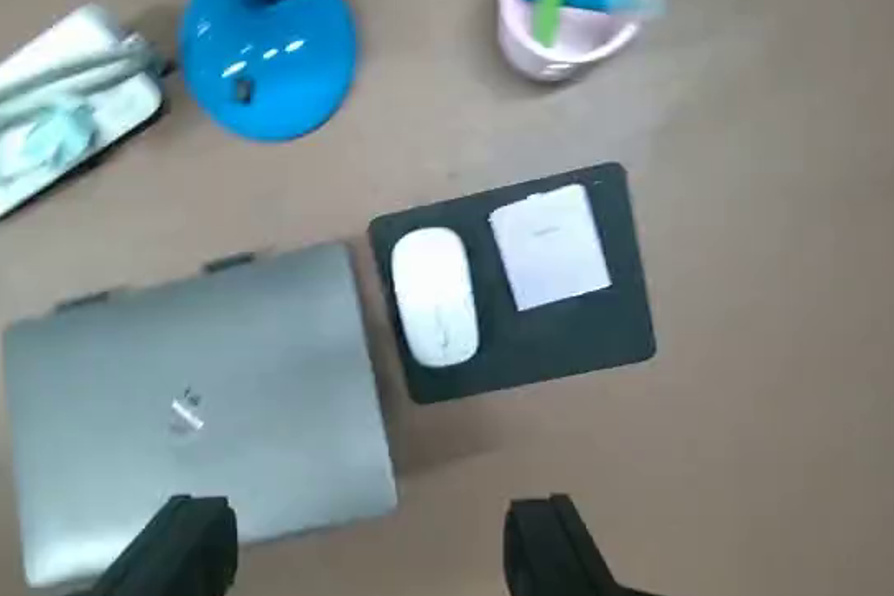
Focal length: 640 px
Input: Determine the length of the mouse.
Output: 11.2 cm
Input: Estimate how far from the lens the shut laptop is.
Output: 49.7 cm
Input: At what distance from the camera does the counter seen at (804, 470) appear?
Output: 53.1 cm
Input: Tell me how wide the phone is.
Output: 7.6 cm
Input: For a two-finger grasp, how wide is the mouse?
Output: 6.0 cm
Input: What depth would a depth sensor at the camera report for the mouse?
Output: 50.1 cm
